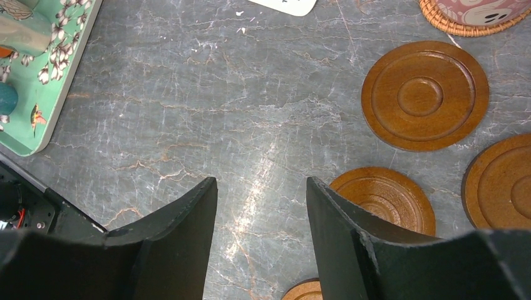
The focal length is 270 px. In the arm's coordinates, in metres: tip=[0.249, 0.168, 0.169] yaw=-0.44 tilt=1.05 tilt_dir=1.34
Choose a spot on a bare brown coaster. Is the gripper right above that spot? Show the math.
Bare brown coaster: pixel (496, 180)
Going straight down, the gripper lands at: (312, 184)
Offset right in the picture ≈ 0.164 m
Offset up in the picture ≈ 0.002 m
Picture right, in the arm's axes = (cos(yaw), sin(yaw)) = (cos(-0.44), sin(-0.44)) = (0.905, -0.426)
Picture up, in the arm's axes = (-sin(yaw), cos(yaw)) = (0.426, 0.905)
Move = offset right · picture right + offset up · picture up = 0.164 · (0.905, -0.426) + 0.002 · (0.426, 0.905) = (0.149, -0.068) m
Goal = tip + move = (0.249, 0.168) + (0.149, -0.068) = (0.398, 0.100) m
Distance to move = √(0.149² + (-0.068)²) = 0.164 m
Lined up (within 0.02 m)? 0.164 ≥ 0.02, so no
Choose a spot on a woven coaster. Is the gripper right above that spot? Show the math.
Woven coaster: pixel (443, 23)
Going straight down, the gripper lands at: (312, 184)
Offset right in the picture ≈ 0.135 m
Offset up in the picture ≈ 0.157 m
Picture right, in the arm's axes = (cos(yaw), sin(yaw)) = (cos(-0.44), sin(-0.44)) = (0.905, -0.426)
Picture up, in the arm's axes = (-sin(yaw), cos(yaw)) = (0.426, 0.905)
Move = offset right · picture right + offset up · picture up = 0.135 · (0.905, -0.426) + 0.157 · (0.426, 0.905) = (0.189, 0.085) m
Goal = tip + move = (0.249, 0.168) + (0.189, 0.085) = (0.438, 0.253) m
Distance to move = √(0.189² + 0.085²) = 0.207 m
Lined up (within 0.02 m)? 0.207 ≥ 0.02, so no
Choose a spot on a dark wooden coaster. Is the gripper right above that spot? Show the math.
Dark wooden coaster: pixel (424, 90)
Going straight down, the gripper lands at: (312, 184)
Offset right in the picture ≈ 0.114 m
Offset up in the picture ≈ 0.090 m
Picture right, in the arm's axes = (cos(yaw), sin(yaw)) = (cos(-0.44), sin(-0.44)) = (0.905, -0.426)
Picture up, in the arm's axes = (-sin(yaw), cos(yaw)) = (0.426, 0.905)
Move = offset right · picture right + offset up · picture up = 0.114 · (0.905, -0.426) + 0.090 · (0.426, 0.905) = (0.142, 0.033) m
Goal = tip + move = (0.249, 0.168) + (0.142, 0.033) = (0.391, 0.201) m
Distance to move = √(0.142² + 0.033²) = 0.146 m
Lined up (within 0.02 m)? 0.146 ≥ 0.02, so no
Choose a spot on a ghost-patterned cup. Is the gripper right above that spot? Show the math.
Ghost-patterned cup: pixel (474, 12)
Going straight down, the gripper lands at: (312, 184)
Offset right in the picture ≈ 0.150 m
Offset up in the picture ≈ 0.146 m
Picture right, in the arm's axes = (cos(yaw), sin(yaw)) = (cos(-0.44), sin(-0.44)) = (0.905, -0.426)
Picture up, in the arm's axes = (-sin(yaw), cos(yaw)) = (0.426, 0.905)
Move = offset right · picture right + offset up · picture up = 0.150 · (0.905, -0.426) + 0.146 · (0.426, 0.905) = (0.198, 0.068) m
Goal = tip + move = (0.249, 0.168) + (0.198, 0.068) = (0.447, 0.236) m
Distance to move = √(0.198² + 0.068²) = 0.209 m
Lined up (within 0.02 m)? 0.209 ≥ 0.02, so no
